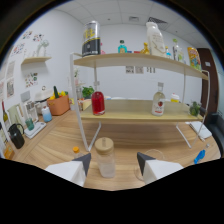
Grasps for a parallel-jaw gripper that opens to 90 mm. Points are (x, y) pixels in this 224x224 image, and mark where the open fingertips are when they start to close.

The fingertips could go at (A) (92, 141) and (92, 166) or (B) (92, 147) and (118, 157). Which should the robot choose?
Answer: B

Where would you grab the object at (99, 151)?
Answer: [[91, 153], [118, 149]]

